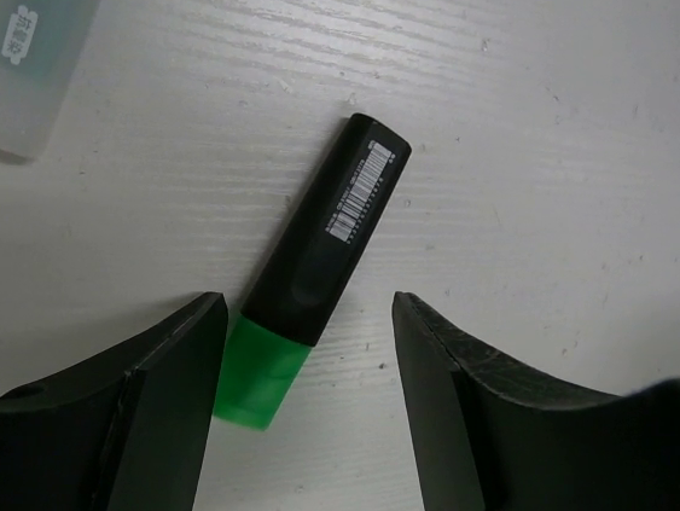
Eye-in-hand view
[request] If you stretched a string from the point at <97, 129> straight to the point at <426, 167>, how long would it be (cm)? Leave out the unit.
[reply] 10.6
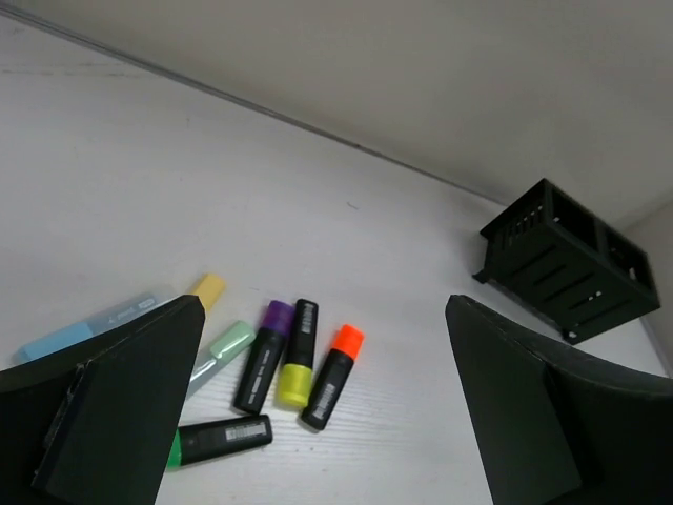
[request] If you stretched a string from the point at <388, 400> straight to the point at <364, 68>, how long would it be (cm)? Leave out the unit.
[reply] 41.2
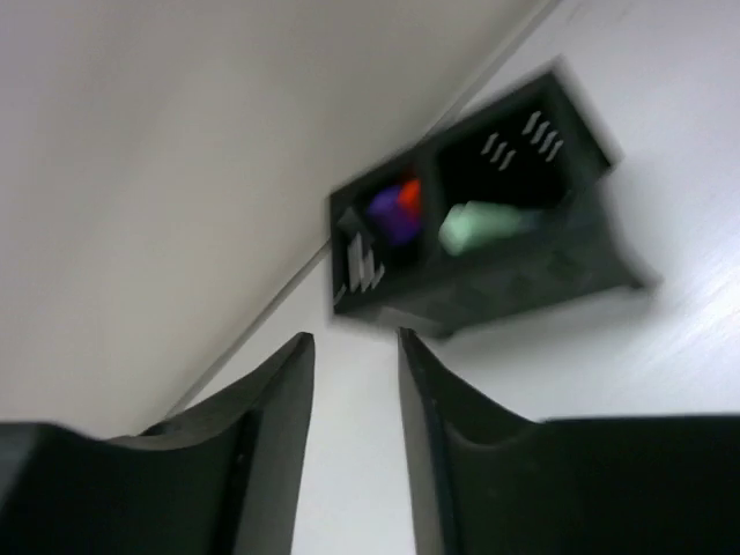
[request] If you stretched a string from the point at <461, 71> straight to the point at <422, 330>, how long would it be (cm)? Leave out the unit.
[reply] 27.4
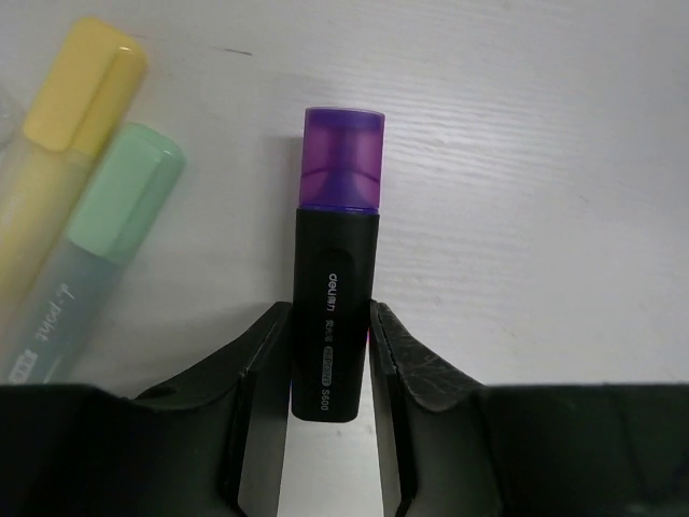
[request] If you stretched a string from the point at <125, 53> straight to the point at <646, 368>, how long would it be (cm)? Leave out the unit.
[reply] 25.4
